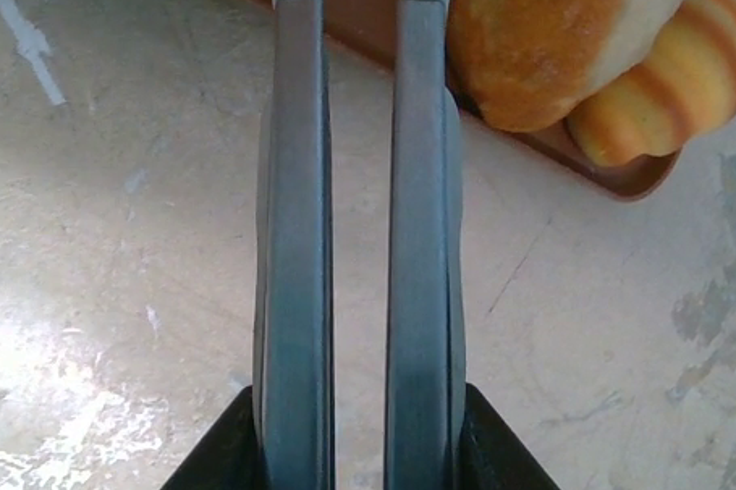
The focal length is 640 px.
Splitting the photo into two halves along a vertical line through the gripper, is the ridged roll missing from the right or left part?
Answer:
left
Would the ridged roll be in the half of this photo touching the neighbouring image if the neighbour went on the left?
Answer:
no
